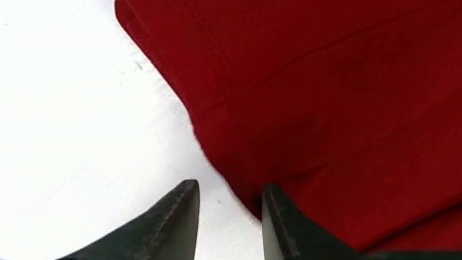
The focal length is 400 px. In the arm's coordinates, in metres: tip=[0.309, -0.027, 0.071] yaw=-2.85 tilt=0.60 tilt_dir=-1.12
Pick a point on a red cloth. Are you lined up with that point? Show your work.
Red cloth: pixel (367, 50)
Spot straight below the gripper: (242, 160)
Offset right in the image ≈ 0.052 m
Offset up in the image ≈ 0.049 m
Image right, in the arm's axes = (cos(yaw), sin(yaw)) = (cos(-2.85), sin(-2.85)) = (-0.958, -0.287)
Image up, in the arm's axes = (-sin(yaw), cos(yaw)) = (0.287, -0.958)
Move = offset right × image right + offset up × image up = 0.052 × (-0.958, -0.287) + 0.049 × (0.287, -0.958) = (-0.036, -0.062) m
Target = tip + move = (0.309, -0.027) + (-0.036, -0.062) = (0.273, -0.089) m
Length of the move = √((-0.036)² + (-0.062)²) = 0.072 m
Lined up (within 0.02 m)? 0.072 ≥ 0.02, so no
